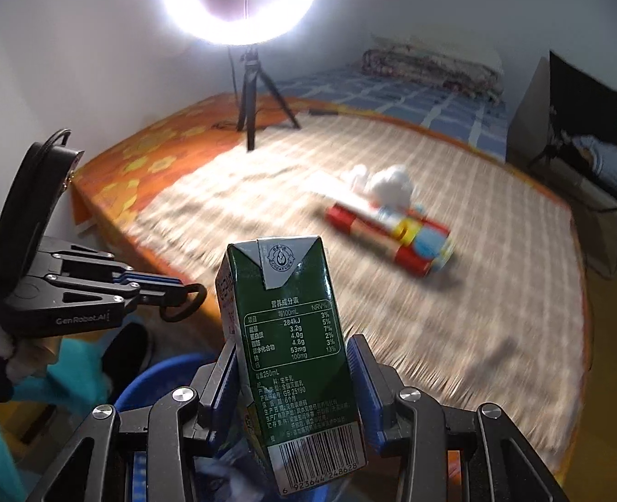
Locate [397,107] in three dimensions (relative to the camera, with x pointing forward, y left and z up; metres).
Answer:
(0.797, -0.290, 0.465)

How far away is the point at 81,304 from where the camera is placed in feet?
0.372

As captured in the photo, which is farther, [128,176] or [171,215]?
[128,176]

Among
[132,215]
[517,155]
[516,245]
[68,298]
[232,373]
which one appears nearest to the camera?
[232,373]

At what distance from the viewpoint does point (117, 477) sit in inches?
1.59

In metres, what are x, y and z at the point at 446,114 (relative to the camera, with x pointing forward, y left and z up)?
(0.785, -0.464, 0.460)

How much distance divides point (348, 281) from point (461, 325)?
4.95 inches

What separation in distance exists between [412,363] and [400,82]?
133.0 cm

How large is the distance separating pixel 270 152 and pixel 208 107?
0.504 meters

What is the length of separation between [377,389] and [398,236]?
22.6 centimetres

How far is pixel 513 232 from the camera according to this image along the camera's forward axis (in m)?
0.345

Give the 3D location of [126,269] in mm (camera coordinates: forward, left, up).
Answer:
(185, 140, -12)

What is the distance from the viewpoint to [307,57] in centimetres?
115.4

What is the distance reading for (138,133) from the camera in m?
0.734

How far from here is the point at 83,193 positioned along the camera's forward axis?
1.679ft

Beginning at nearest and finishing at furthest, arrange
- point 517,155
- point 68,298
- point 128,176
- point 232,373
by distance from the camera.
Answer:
point 232,373 → point 68,298 → point 128,176 → point 517,155

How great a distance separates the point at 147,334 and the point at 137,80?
2.519 feet

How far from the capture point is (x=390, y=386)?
78mm

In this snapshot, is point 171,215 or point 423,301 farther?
point 171,215

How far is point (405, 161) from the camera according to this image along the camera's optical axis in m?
0.463

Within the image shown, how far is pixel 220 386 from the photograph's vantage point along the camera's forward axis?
3.09 inches

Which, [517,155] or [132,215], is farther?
[517,155]

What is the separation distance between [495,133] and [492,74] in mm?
550
